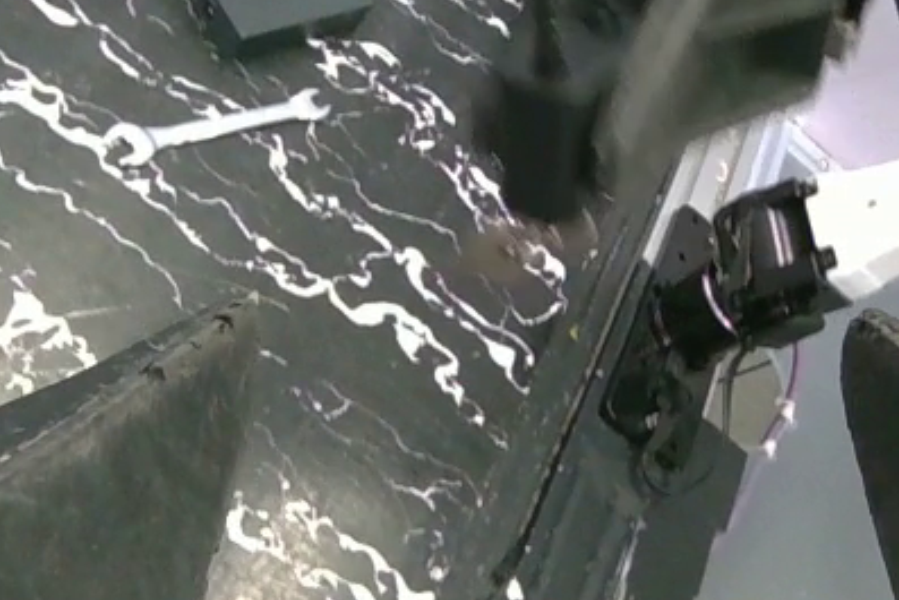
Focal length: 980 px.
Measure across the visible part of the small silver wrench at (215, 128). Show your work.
Actual size ~ 12.8 cm
Edges: (110, 148), (326, 109)
Size in pixels = sqrt((326 - 110)**2 + (148 - 109)**2) = 219 px
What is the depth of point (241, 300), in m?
0.512
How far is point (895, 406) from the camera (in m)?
0.127
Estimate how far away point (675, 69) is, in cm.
18.2
